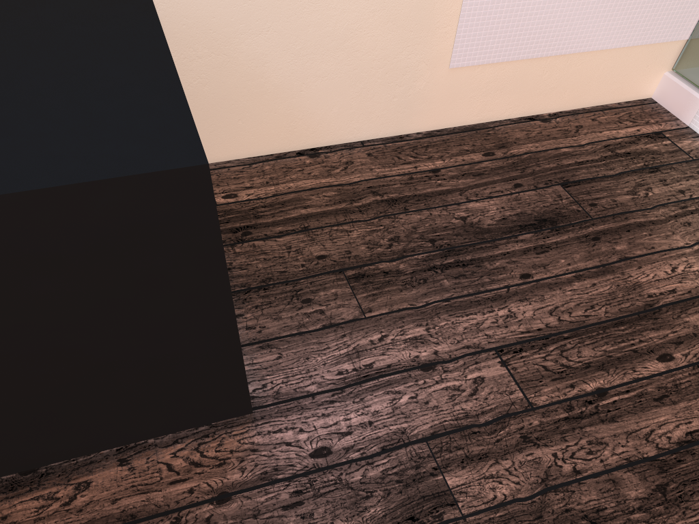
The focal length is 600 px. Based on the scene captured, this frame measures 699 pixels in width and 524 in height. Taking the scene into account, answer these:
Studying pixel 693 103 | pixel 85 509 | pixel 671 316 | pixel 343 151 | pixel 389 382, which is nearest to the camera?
pixel 85 509

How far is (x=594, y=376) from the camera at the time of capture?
5.34 feet

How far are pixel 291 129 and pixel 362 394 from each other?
1089 millimetres

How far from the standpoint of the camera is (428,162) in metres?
2.26

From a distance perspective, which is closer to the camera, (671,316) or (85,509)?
(85,509)

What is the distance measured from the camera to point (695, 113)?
97.8 inches

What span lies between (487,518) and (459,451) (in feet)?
0.55

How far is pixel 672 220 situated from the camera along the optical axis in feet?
6.86

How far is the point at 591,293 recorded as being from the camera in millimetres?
1835

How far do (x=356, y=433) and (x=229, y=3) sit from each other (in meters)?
1.29

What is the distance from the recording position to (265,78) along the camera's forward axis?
2.01 meters

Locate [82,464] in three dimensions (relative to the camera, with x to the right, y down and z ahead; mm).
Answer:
(-617, 414, 1400)

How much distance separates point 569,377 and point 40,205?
1.34m

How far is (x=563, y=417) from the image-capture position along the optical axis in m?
1.54

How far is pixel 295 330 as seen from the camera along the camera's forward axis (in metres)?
1.68

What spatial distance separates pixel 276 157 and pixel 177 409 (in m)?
1.15

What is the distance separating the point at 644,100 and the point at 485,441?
193 cm

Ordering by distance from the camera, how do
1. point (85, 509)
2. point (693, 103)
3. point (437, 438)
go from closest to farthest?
point (85, 509) < point (437, 438) < point (693, 103)

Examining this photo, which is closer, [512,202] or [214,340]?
[214,340]

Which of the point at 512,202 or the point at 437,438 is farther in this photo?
the point at 512,202

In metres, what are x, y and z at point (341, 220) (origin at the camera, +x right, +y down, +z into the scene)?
(-0.03, -0.22, 2.01)

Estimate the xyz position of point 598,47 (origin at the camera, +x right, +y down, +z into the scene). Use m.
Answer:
(0.97, -0.93, 2.36)

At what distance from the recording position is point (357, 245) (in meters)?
1.93
